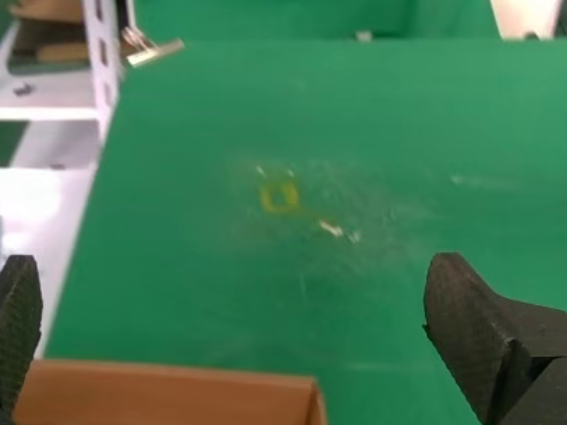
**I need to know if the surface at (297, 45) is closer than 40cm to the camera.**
no

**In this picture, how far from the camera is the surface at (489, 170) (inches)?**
approximately 22.4in

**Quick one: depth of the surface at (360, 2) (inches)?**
approximately 50.5in

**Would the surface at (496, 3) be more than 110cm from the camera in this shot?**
yes

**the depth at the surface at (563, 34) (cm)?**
approximately 289.2cm

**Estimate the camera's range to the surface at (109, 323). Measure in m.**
approximately 0.403m

